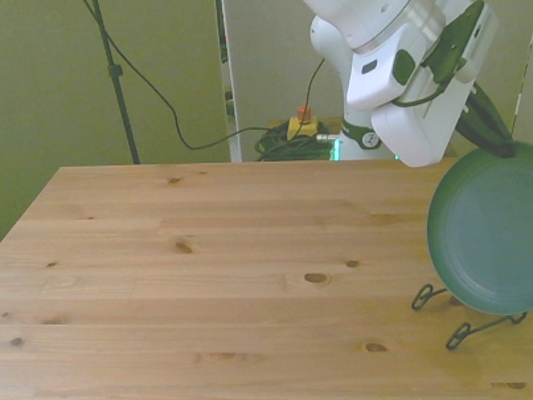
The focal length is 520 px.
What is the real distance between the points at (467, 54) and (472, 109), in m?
0.056
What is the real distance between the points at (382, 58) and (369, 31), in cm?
2.8
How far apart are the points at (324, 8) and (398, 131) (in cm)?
13.2
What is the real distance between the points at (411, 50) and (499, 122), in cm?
16.0
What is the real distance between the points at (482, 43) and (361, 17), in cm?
16.5
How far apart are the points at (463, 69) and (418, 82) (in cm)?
8.2
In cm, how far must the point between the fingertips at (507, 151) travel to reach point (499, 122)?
3.9
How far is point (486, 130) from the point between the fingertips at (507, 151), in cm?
5.3
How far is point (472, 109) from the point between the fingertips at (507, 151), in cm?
7.8
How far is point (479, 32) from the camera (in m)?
0.557
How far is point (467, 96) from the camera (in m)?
0.546
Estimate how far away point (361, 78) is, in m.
0.501
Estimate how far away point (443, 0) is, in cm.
53.9
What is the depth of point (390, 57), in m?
0.472
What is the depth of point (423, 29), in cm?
47.7
